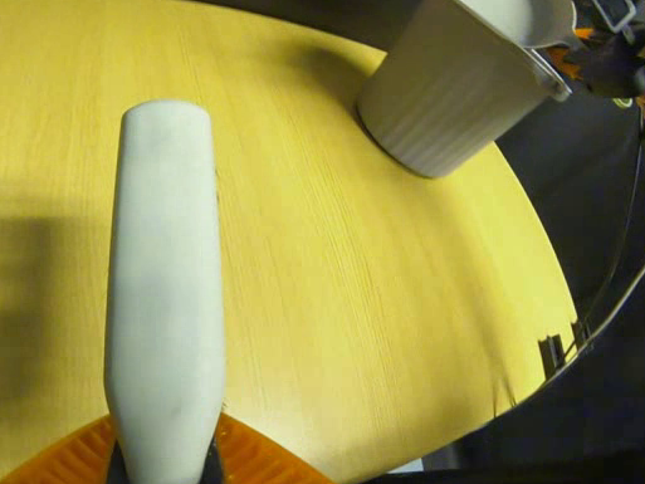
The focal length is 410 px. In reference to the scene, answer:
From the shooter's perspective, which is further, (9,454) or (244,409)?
(244,409)

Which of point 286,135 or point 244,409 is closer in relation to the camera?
point 244,409

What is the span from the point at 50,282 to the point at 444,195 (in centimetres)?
50.1

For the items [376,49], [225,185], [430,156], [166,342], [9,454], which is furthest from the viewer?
[376,49]

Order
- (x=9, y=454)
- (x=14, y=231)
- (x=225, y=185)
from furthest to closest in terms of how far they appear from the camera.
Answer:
(x=225, y=185), (x=14, y=231), (x=9, y=454)

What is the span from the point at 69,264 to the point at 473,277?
1.511ft

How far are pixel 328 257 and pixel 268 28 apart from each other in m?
0.471

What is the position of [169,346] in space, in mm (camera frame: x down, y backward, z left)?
(33, -102, 41)

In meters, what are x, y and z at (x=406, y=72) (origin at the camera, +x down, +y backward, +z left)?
(-0.230, -0.461, -0.124)

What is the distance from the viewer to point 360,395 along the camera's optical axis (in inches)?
13.02

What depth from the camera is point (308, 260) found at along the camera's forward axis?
0.371 metres

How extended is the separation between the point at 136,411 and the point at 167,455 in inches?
0.69

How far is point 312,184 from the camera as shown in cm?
42.6

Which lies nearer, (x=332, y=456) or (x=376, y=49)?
(x=332, y=456)

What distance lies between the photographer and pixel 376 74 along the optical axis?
517 millimetres

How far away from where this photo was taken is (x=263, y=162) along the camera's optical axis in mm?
407

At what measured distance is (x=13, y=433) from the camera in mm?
173

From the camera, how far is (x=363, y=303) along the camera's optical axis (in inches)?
14.99

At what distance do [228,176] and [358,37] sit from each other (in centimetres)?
51.6

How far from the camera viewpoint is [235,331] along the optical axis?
0.984 feet

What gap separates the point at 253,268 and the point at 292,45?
18.05 inches

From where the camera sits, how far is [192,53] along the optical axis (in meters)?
0.458

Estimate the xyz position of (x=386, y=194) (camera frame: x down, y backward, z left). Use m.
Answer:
(-0.063, -0.486, -0.080)
